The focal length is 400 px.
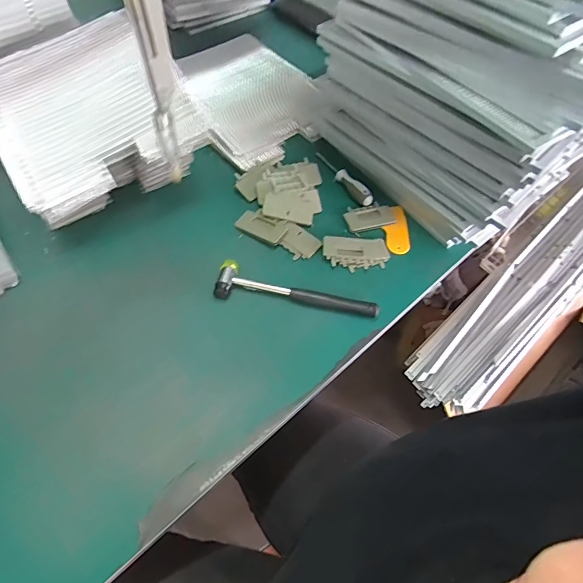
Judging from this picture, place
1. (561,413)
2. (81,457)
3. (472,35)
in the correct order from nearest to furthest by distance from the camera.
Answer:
(561,413), (472,35), (81,457)

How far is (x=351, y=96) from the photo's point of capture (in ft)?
2.025

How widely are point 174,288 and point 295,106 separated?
0.422 metres

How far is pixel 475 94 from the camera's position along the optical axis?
479 millimetres

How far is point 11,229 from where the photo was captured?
24.84 inches

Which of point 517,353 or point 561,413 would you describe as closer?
point 561,413

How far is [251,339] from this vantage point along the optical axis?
27.08 inches

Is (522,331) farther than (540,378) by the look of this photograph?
No

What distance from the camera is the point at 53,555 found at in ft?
1.914

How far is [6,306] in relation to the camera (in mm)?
625

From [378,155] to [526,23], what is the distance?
0.290 m

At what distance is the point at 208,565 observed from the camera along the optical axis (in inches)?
19.86

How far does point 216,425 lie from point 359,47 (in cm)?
62.3

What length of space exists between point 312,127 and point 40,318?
58.8cm

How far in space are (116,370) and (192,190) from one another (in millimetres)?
338

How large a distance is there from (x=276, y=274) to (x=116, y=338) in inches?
11.59

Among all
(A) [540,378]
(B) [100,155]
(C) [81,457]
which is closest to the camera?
(B) [100,155]

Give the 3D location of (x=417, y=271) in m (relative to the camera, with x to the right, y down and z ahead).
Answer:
(0.199, -0.032, 0.639)

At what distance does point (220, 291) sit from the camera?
1.958ft

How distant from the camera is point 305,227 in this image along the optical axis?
691mm

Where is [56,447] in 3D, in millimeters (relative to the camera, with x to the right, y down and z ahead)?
(-369, 246, 636)

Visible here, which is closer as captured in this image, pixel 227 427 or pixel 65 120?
pixel 65 120

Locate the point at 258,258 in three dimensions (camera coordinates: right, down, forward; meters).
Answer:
(-0.055, -0.055, 0.673)
